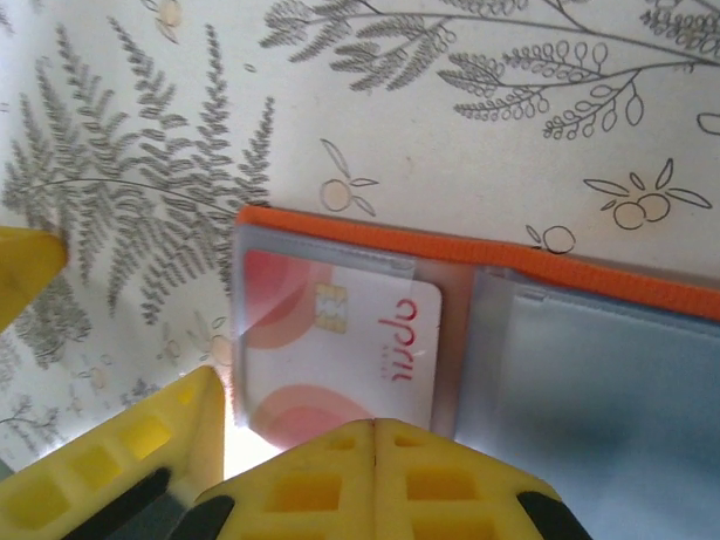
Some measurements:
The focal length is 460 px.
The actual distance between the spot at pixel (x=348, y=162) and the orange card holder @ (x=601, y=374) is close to 2.8 inches.
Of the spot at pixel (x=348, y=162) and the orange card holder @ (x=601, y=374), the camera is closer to the orange card holder @ (x=601, y=374).
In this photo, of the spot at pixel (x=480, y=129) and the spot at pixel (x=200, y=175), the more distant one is the spot at pixel (x=200, y=175).
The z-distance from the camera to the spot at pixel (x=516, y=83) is 3.4 inches.
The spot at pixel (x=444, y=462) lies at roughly 2.8 inches from the camera.
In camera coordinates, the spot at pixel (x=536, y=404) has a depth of 3.6 inches.
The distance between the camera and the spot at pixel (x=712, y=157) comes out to 2.9 inches.
